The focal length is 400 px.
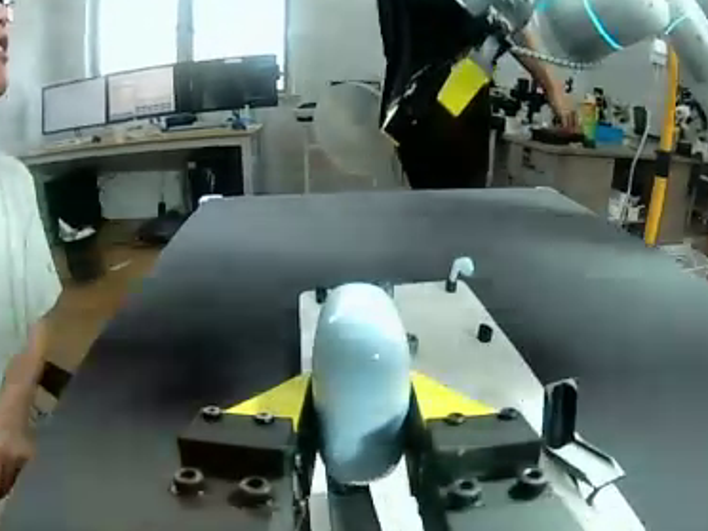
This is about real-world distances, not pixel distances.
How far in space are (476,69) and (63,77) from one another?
125.99 inches

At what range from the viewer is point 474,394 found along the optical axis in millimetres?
244

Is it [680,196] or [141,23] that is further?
[141,23]

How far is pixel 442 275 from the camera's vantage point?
41.5 centimetres

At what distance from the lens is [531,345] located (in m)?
0.297

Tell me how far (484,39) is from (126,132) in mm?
2367

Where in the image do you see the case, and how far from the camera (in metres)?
(360,370), 0.087 metres

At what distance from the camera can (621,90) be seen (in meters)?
2.546

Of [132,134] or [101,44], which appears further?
[101,44]

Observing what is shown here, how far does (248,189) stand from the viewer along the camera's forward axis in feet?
6.996

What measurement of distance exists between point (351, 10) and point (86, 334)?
8.262ft

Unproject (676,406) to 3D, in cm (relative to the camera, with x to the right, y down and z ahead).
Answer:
(22.9, 10.9, 20.5)

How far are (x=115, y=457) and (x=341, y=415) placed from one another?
0.196 metres

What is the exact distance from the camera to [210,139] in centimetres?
187.8

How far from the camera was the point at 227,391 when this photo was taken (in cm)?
26.1

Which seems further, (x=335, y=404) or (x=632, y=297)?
(x=632, y=297)

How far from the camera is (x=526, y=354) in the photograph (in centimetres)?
28.7

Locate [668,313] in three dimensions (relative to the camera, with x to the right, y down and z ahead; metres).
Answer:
(0.316, 0.057, 0.311)
